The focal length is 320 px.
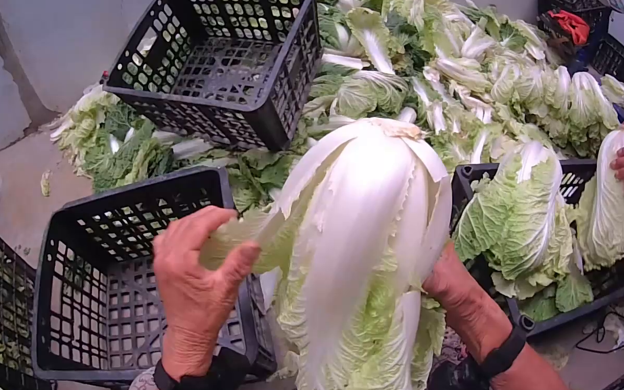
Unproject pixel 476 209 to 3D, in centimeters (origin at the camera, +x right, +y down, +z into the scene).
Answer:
(23.9, 1.8, 42.4)

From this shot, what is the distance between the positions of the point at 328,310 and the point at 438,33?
51.44 inches

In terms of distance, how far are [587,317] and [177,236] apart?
0.959 meters

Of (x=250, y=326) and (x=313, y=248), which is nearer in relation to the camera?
(x=313, y=248)

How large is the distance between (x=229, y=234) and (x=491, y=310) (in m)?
0.244

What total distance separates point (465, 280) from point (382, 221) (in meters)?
0.120

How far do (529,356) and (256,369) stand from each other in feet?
1.669

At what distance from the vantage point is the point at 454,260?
256 mm

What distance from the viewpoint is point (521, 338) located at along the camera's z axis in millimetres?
236

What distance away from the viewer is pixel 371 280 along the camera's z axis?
200mm

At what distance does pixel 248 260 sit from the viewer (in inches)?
9.36

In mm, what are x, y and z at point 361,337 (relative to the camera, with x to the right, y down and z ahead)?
(35, 105, 218)

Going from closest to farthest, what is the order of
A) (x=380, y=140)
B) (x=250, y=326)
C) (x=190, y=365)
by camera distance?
(x=380, y=140) < (x=190, y=365) < (x=250, y=326)

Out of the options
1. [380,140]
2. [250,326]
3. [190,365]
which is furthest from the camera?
[250,326]

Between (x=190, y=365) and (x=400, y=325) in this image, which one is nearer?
(x=400, y=325)

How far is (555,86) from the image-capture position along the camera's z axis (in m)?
0.868

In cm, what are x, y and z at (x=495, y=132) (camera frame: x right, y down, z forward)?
(59.6, -21.6, 91.9)

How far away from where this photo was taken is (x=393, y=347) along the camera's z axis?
196 millimetres

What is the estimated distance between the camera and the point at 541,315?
47.2 centimetres

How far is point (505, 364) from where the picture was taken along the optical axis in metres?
0.236

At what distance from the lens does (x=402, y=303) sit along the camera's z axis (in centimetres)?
19.3

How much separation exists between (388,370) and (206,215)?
186 mm
